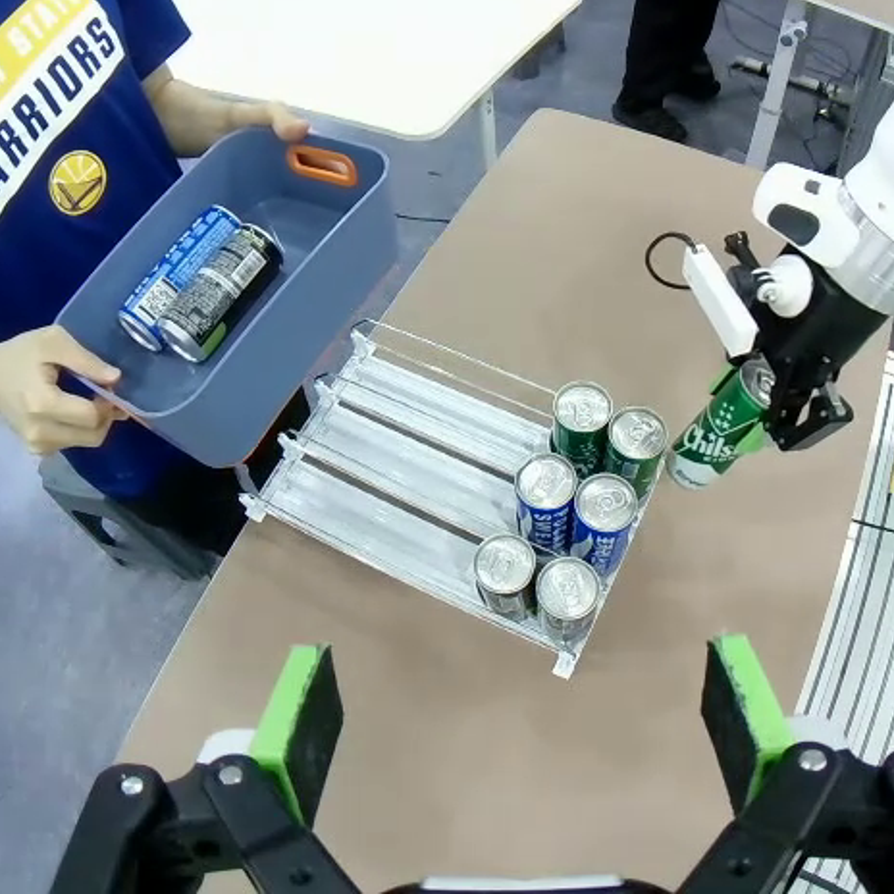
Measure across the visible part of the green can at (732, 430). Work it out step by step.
Actual size ≈ 5.4 cm
Edge pixels: (706, 409), (757, 450)
Size in the image = √((757 − 706)² + (450 − 409)²) = 65 px
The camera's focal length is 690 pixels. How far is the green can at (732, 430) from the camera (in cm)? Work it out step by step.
Depth = focal length × actual size / size in the image = 690 × 5.4 / 65 = 57.3 cm
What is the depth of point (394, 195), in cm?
217.5
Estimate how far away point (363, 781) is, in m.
0.587
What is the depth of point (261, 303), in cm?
56.3
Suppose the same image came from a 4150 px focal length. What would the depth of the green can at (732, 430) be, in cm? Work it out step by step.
Depth = focal length × actual size / size in the image = 4150 × 5.4 / 65 = 344.8 cm
